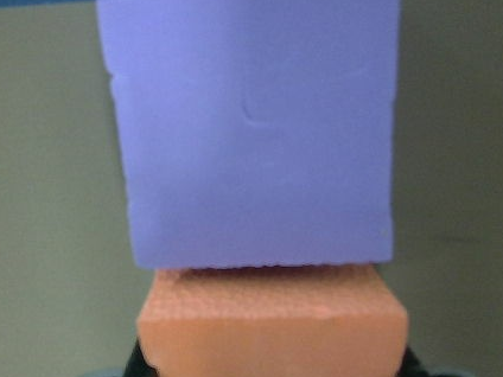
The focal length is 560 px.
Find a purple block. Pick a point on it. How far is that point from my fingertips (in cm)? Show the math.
Where the fingertips would meet: at (266, 335), depth ~ 15.9 cm
Purple block: at (255, 84), depth ~ 11.2 cm
Forward = object depth - fingertip depth = 11.2 - 15.9 = -4.7 cm
Right of the fingertips ~ -0.6 cm
Down from the fingertips ~ -6.2 cm
Distance = sqrt(forward**2 + right**2 + down**2) = sqrt((-4.7)**2 + (-0.6)**2 + (-6.2)**2) = 7.8 cm
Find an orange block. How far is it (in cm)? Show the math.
Pixel: (277, 362)
Opposite edges: (159, 376), (394, 376)
Apparent size = 394 - 159 = 235 px
Actual size ~ 5.3 cm
Distance from the camera = focal length * actual size / apparent size = 560 * 5.3 / 235 = 12.6 cm
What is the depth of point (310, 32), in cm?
10.7
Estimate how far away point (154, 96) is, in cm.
11.5
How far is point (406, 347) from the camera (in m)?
0.126
